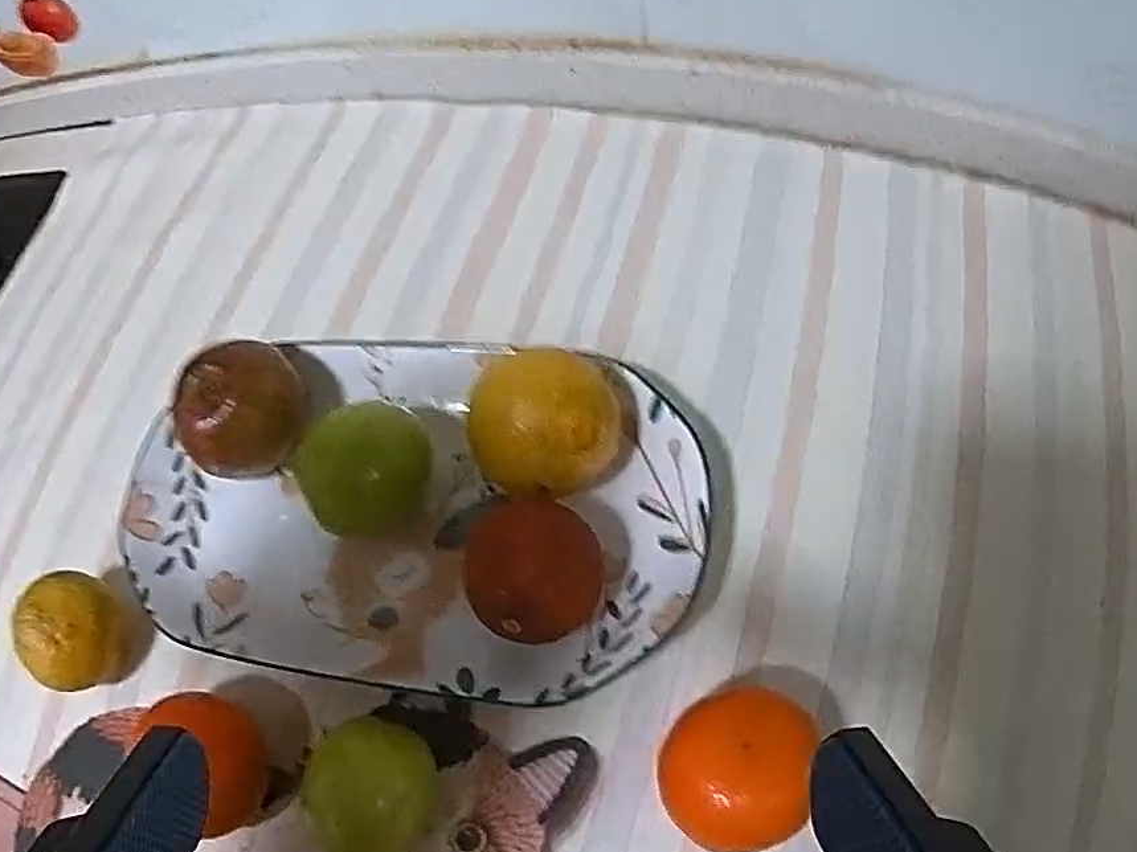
<question>Looking from the camera, where would a wedge on the dark orange at (736,756) stop it from drifting sideways into the yellow lemon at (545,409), left or right?</question>
<answer>left</answer>
<question>Which way, right or left in the camera view, would the dark orange at (736,756) need to slide to close the horizontal gap with the yellow lemon?</question>
<answer>left</answer>
<question>Turn the image upside down: which of the dark orange at (736,756) or the yellow lemon would now appear higher?</question>
<answer>the dark orange</answer>
